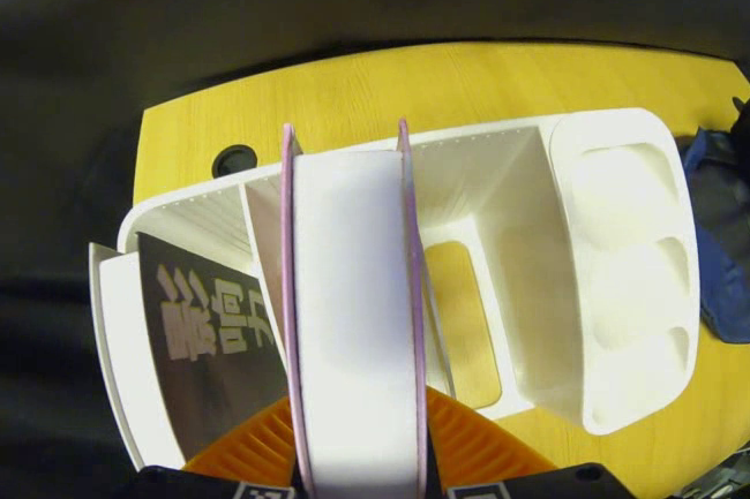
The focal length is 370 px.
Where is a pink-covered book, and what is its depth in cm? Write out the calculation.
Position in the image: (355, 327)
Edge pixels: (286, 364), (424, 357)
Size in the image = sqrt((424 - 286)^2 + (364 - 357)^2) = 138 px
Actual size ≈ 3.8 cm
Depth = focal length * actual size / size in the image = 370 * 3.8 / 138 = 10.2 cm
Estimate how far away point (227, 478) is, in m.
0.07
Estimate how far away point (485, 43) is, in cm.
40.1
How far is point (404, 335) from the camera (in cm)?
9.9
